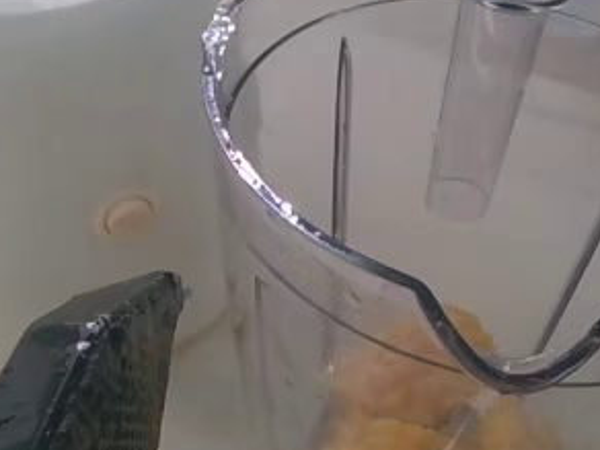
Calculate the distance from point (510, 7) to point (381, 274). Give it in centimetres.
12.5cm
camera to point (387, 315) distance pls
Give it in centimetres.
12.7cm
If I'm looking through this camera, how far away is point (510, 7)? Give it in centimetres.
21.6cm
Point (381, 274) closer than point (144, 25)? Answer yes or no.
Yes
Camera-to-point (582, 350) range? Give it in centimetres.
11.2cm
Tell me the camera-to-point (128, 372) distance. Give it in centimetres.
8.2cm
